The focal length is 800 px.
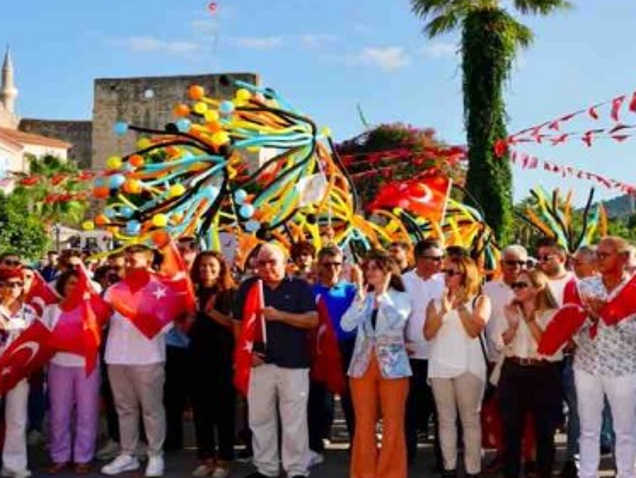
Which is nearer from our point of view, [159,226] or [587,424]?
[587,424]

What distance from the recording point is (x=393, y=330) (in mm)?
5701

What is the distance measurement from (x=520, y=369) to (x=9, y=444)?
3.97 meters

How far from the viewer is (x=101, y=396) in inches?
307

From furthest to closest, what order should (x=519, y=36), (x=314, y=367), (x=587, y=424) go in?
(x=519, y=36) > (x=314, y=367) > (x=587, y=424)

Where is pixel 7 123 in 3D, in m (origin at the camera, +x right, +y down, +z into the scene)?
(-20.40, -7.57, 54.04)

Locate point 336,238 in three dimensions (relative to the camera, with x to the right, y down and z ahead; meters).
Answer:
(0.24, -0.01, 10.17)

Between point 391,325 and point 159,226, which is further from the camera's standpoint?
point 159,226

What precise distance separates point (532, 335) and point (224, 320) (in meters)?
2.47

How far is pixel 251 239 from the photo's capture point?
10.1m

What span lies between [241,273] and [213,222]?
137 cm

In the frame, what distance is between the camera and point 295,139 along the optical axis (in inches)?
359

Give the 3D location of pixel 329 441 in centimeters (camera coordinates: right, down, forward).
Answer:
(11, 191, 750)

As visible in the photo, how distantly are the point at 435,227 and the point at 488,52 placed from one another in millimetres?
8965

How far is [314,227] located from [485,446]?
3.91m

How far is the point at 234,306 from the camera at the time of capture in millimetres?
6162

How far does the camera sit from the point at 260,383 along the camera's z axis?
5995mm

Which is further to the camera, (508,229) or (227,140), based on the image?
(508,229)

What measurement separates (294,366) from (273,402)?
350mm

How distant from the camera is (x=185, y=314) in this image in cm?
657

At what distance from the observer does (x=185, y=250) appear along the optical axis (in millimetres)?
8033

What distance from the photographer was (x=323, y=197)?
9.33 m

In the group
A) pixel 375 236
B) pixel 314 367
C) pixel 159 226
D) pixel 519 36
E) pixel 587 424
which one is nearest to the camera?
pixel 587 424
